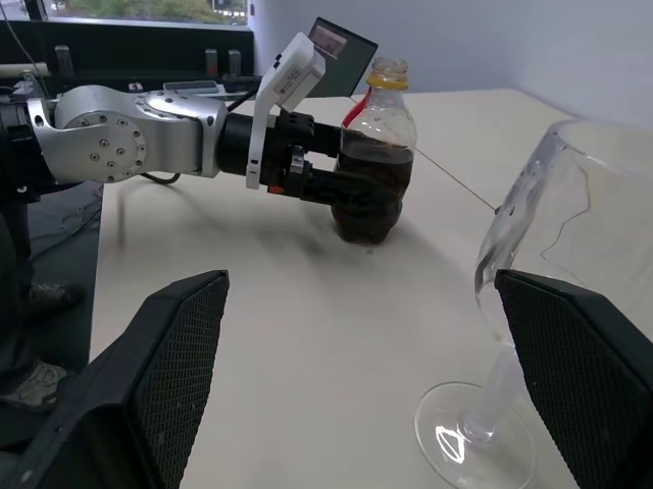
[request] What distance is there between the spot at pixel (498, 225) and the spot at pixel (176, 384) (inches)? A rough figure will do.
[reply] 5 inches or so.
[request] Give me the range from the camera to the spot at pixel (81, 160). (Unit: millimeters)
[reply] 286 millimeters or so.
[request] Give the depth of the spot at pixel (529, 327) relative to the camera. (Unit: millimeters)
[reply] About 89 millimeters.
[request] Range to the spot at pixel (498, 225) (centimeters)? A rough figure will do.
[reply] I'd estimate 16 centimeters.
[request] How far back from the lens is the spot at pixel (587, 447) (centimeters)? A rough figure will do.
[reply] Roughly 7 centimeters from the viewpoint.
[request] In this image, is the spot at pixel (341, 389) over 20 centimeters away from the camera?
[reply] yes
